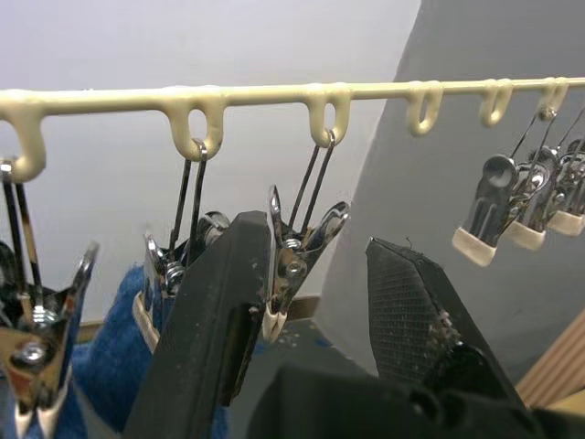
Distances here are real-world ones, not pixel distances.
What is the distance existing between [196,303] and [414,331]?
0.044 metres

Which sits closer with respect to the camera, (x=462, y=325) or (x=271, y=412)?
(x=271, y=412)

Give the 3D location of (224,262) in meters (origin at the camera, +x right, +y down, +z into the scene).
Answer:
(-0.014, 0.009, 0.073)

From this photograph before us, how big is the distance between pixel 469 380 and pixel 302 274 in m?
0.062

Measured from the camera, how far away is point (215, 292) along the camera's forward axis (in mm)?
67

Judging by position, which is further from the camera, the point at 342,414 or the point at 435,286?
the point at 435,286

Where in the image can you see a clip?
[298,248]

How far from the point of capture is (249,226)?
93 millimetres

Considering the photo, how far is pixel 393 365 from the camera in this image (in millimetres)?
78

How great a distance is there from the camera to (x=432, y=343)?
0.068 m

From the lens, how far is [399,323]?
0.080 m

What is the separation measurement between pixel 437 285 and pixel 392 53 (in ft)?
3.061

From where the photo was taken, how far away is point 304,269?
117 millimetres

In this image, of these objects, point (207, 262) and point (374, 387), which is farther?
point (207, 262)

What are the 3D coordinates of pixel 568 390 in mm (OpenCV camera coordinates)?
(384, 239, 502)

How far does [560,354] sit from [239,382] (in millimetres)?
637

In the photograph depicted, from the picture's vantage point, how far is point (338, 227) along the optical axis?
0.395 feet

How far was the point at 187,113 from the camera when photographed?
102mm
